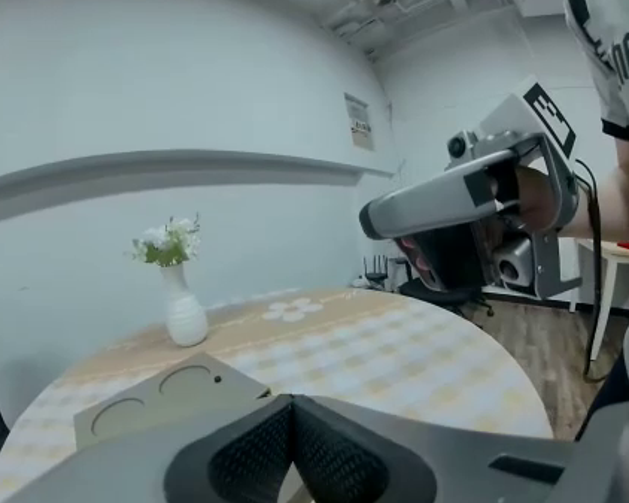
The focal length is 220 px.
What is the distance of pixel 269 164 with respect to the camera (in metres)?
1.582

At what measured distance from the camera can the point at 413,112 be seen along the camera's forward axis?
7.870ft

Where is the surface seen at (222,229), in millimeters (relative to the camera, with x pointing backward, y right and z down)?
(-1322, -560, -148)

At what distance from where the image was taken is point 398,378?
0.995 feet

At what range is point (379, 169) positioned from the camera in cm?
238.4

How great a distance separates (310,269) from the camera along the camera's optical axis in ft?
6.090

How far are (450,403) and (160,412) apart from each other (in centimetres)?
37.6

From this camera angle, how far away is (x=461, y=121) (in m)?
2.068

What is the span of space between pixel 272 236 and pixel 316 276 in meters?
0.555

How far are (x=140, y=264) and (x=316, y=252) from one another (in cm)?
131.0

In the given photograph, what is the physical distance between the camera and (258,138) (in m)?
1.338

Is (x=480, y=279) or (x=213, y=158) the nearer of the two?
(x=480, y=279)

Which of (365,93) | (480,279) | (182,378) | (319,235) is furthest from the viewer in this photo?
(365,93)

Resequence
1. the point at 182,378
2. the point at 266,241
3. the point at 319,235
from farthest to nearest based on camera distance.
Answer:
the point at 319,235
the point at 266,241
the point at 182,378

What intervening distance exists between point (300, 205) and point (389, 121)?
1.823 metres

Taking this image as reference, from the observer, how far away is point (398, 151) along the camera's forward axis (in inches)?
103.13

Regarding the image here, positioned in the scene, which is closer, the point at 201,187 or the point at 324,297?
the point at 324,297

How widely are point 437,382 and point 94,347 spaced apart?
1.398 metres

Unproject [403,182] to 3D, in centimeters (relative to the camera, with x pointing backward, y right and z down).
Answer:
(-265.2, 106.5, -83.4)

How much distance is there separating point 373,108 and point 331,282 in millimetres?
2003

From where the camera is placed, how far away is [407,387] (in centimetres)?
28.0

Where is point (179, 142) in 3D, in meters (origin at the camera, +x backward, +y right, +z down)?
(-0.996, -0.667, -0.580)

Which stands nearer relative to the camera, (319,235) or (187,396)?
(187,396)
